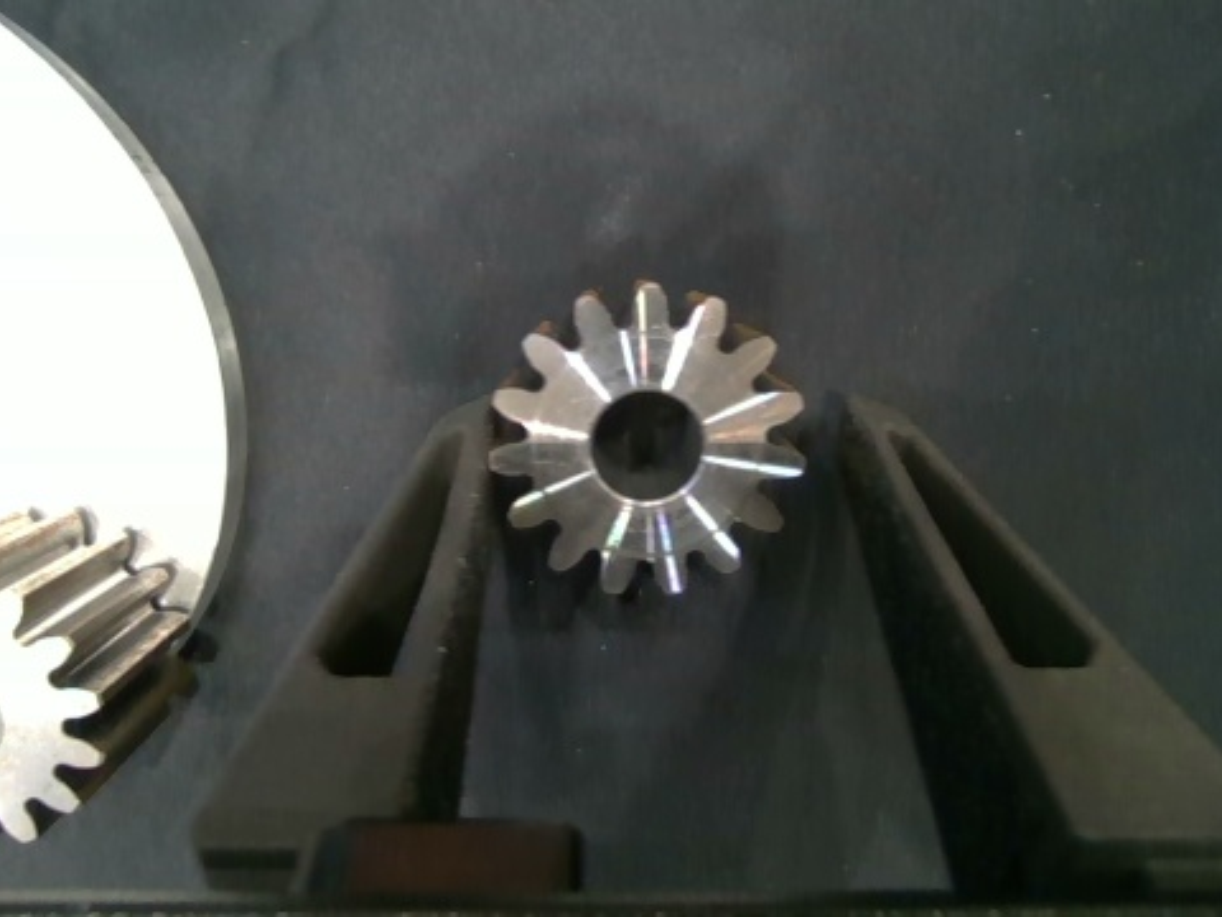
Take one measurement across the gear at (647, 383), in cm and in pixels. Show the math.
Real span ≈ 3.7 cm
Edges: (647, 284), (647, 561)
Apparent span = 561 − 284 = 277 px
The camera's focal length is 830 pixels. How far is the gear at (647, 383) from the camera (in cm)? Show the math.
Depth = focal length × real span ÷ apparent span = 830 × 3.7 ÷ 277 = 11.1 cm
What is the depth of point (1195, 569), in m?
0.136
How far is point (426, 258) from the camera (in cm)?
12.7
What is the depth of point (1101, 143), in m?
0.122
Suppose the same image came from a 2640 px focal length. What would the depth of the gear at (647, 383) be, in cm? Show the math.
Depth = focal length × real span ÷ apparent span = 2640 × 3.7 ÷ 277 = 35.3 cm
